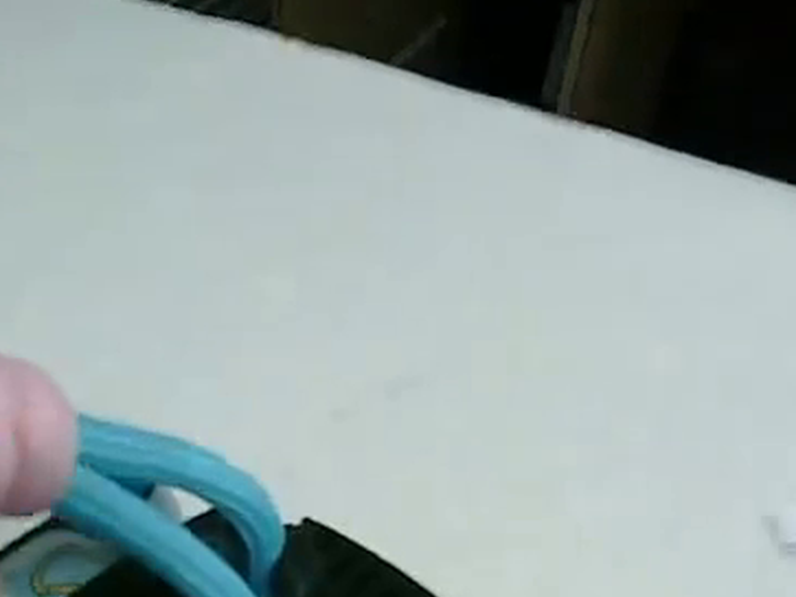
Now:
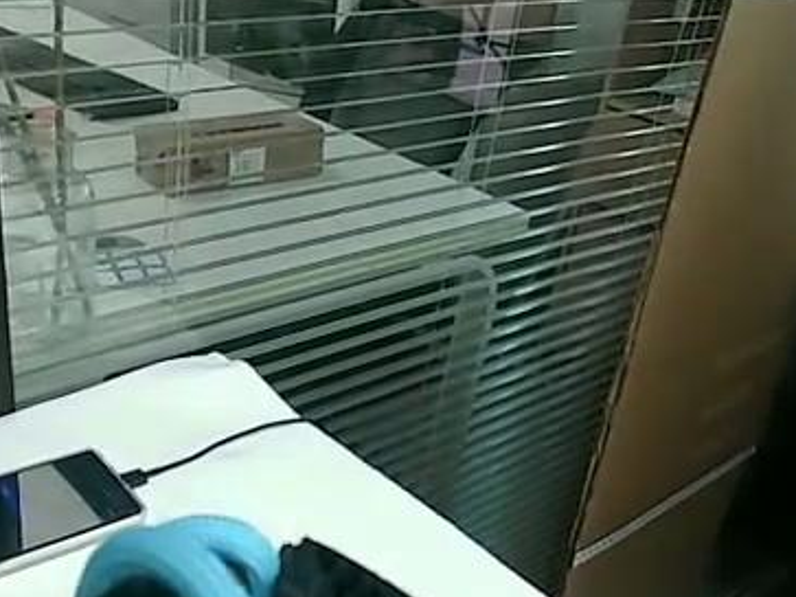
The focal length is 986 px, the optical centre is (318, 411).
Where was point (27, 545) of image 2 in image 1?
out of view
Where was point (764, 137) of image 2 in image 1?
out of view
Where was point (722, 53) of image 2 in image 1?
out of view
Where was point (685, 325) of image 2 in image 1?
out of view
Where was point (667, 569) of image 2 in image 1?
hidden
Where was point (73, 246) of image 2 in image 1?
out of view
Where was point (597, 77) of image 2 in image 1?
out of view
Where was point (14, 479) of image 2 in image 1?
out of view
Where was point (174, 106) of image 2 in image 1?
out of view
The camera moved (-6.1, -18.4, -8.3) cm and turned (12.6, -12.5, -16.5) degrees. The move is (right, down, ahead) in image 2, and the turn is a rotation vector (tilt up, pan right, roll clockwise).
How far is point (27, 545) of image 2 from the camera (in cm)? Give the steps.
Match in image 1: out of view, so can't triangulate
Depth ~ 55.3 cm
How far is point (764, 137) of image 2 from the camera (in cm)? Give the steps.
Match in image 1: out of view, so can't triangulate
Depth ~ 108.1 cm
